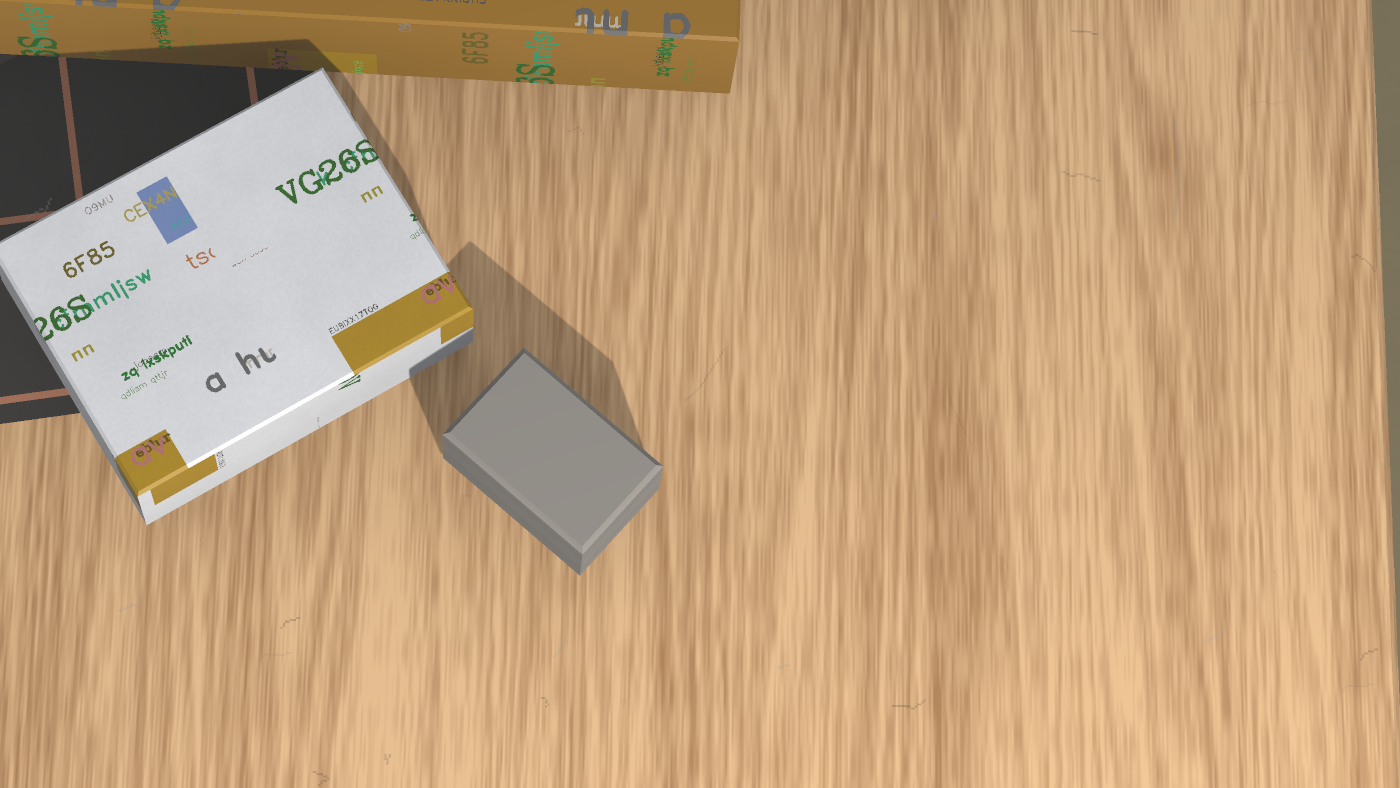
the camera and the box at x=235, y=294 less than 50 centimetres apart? no
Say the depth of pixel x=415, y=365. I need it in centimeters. 87.1 centimetres
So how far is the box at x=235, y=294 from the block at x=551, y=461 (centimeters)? 8.2 centimetres
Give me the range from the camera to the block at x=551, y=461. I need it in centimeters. 85.1 centimetres
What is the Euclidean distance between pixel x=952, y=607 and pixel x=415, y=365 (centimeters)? 13.8 centimetres
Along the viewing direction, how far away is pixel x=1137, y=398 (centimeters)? 88.8 centimetres
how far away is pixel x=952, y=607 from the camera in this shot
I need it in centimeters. 87.0 centimetres
